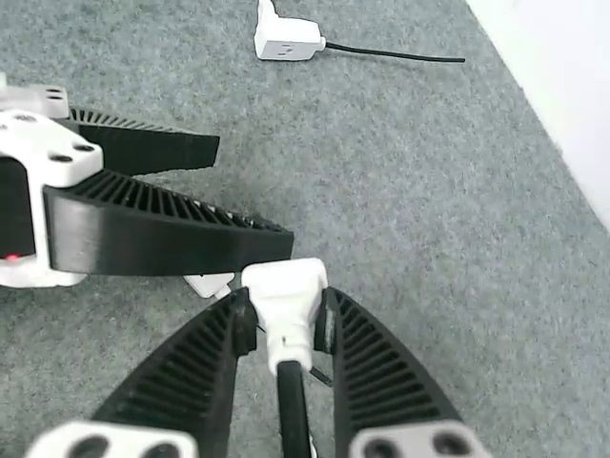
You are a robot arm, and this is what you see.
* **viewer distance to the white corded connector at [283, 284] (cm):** 13.0
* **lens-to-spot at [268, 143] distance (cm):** 36.5
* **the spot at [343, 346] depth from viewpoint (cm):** 10.6
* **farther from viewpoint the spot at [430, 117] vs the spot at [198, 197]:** spot at [430, 117]
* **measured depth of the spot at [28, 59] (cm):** 32.7
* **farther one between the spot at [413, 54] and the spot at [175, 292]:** spot at [413, 54]
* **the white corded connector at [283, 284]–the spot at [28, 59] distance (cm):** 31.5
